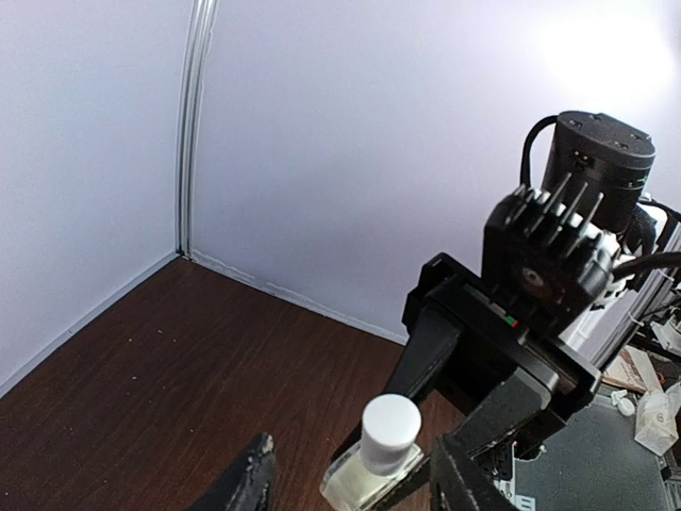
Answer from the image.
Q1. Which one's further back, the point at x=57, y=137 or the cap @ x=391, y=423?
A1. The point at x=57, y=137.

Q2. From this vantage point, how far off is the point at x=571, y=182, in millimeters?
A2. Around 150 millimeters.

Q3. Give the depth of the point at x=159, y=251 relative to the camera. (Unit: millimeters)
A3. Around 754 millimeters.

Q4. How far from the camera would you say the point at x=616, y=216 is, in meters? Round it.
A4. Around 0.15 meters.

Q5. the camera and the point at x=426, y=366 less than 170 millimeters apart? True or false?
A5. True.

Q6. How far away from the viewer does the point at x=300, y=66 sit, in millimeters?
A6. Around 576 millimeters.

